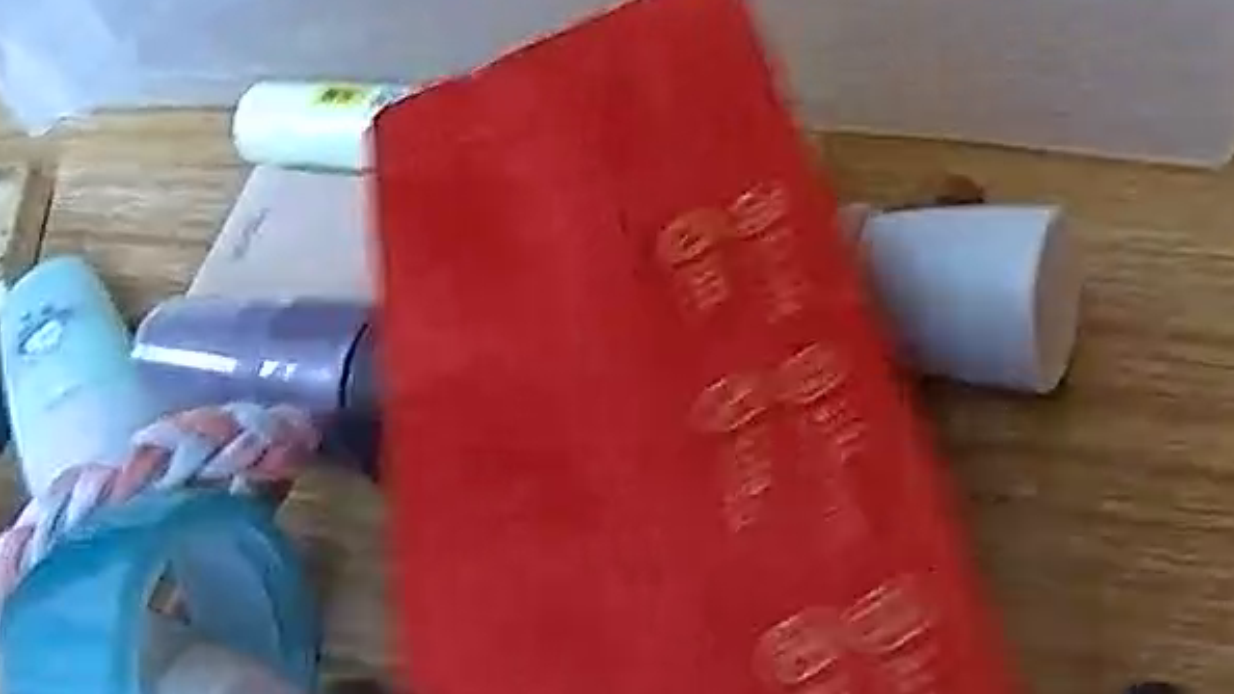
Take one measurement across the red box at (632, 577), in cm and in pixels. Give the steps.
True span ≈ 5.4 cm
Edge pixels: (392, 639), (954, 496)
Apparent span = sqrt((954 - 392)^2 + (639 - 496)^2) = 580 px
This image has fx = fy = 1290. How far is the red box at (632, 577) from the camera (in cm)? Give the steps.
Distance = focal length * true span / apparent span = 1290 * 5.4 / 580 = 12.0 cm
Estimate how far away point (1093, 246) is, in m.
0.167
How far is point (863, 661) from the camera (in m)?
0.104
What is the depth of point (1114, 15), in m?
0.154
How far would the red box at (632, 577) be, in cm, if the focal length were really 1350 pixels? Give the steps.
Distance = focal length * true span / apparent span = 1350 * 5.4 / 580 = 12.6 cm
